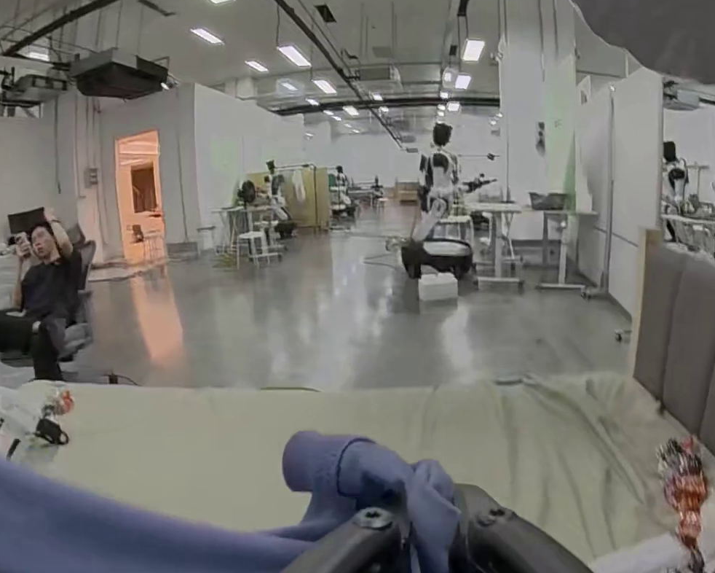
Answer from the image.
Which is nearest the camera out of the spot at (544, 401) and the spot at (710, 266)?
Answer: Of the spot at (544, 401) and the spot at (710, 266), the one in front from the camera's view is the spot at (710, 266).
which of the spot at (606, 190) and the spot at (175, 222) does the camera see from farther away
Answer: Of the spot at (606, 190) and the spot at (175, 222), the more remote from the camera is the spot at (175, 222).
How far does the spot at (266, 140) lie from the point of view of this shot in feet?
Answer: The scene depth at the spot at (266, 140) is 23.9 ft.
